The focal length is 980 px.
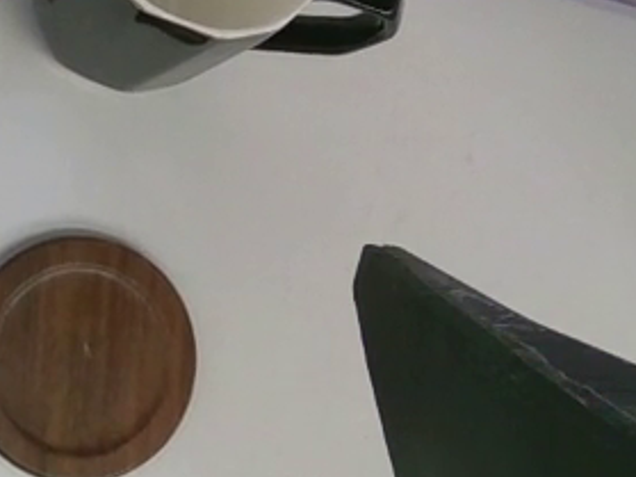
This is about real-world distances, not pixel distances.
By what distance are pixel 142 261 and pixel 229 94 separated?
0.262 feet

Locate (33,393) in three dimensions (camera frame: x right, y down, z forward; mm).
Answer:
(-103, 57, 348)

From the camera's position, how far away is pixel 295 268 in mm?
408

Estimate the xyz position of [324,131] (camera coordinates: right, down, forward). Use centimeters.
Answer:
(0.1, -4.5, 42.1)

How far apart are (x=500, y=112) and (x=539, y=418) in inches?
14.69

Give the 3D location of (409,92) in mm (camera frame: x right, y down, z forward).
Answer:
(37, -64, 442)

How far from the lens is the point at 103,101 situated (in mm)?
377

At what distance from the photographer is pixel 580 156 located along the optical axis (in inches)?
18.86

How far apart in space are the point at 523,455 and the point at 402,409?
3.5cm

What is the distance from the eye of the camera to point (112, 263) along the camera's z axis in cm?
36.7

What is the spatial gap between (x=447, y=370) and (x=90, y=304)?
10.16 inches

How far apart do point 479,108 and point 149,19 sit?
8.53 inches

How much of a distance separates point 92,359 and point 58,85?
0.106m

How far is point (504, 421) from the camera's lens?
0.108m

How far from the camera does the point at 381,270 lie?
0.148 metres

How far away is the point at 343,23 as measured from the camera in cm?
34.7

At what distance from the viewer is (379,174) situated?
43.1cm

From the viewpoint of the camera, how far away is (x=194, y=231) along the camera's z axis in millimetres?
389
